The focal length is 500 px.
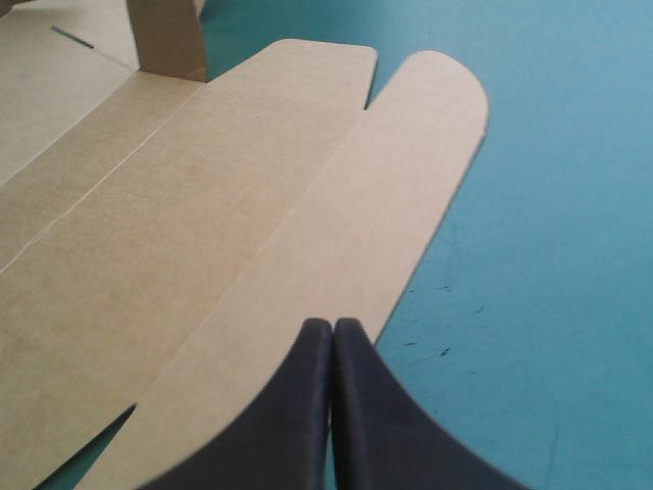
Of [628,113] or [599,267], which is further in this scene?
[628,113]

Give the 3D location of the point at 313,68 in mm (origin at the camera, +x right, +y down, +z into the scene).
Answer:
(-11, -143, 475)

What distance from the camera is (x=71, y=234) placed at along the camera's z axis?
0.351 m

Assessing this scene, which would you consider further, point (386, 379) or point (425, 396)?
point (425, 396)

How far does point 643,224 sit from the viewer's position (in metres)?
0.303

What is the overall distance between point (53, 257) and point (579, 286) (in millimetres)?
327

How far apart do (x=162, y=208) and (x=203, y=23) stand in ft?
1.064

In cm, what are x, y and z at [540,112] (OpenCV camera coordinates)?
(16.4, -8.3, 38.9)

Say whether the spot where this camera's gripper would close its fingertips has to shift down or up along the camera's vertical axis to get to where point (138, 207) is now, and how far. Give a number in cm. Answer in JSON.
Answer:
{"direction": "up", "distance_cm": 4.2}

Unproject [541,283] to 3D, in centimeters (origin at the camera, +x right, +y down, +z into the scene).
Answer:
(12.3, 3.5, 28.9)

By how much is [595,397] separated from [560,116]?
0.721 feet

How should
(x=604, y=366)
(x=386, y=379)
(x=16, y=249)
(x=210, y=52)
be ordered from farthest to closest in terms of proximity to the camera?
(x=210, y=52), (x=16, y=249), (x=604, y=366), (x=386, y=379)

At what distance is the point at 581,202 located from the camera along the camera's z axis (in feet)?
1.058

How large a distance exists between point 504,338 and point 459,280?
0.043 meters

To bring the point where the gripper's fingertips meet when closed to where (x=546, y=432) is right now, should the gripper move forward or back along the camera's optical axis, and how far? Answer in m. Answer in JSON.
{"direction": "forward", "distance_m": 0.113}

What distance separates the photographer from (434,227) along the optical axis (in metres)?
0.326

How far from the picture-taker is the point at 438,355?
27.1 centimetres

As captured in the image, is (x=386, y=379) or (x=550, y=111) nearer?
(x=386, y=379)

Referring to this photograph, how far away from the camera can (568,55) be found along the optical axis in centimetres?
43.1

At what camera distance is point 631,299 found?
0.893 feet

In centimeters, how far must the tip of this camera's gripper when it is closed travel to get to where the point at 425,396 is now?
15.4

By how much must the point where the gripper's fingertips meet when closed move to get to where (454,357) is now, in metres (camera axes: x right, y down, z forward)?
(0.067, 0.040, 0.146)

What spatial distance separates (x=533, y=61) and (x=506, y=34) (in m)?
0.053

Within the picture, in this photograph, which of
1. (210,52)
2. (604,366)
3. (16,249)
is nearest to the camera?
(604,366)

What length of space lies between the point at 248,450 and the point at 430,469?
2.4cm

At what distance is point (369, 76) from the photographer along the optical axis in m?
0.456

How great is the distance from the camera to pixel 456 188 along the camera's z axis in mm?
348
